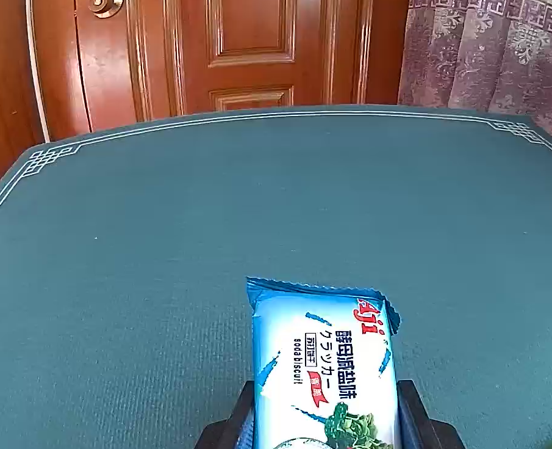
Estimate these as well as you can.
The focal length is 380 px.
Comparing the cracker packet at 327,407 and the teal table at 117,291, the more distant object is the teal table.
Comparing the spot at pixel 364,31 and the spot at pixel 164,420, the more distant object is the spot at pixel 364,31.
Comparing the spot at pixel 530,89 and the spot at pixel 506,370, the more distant object is the spot at pixel 530,89.
Comparing the spot at pixel 46,145 and the spot at pixel 111,67, the more distant object is the spot at pixel 111,67.
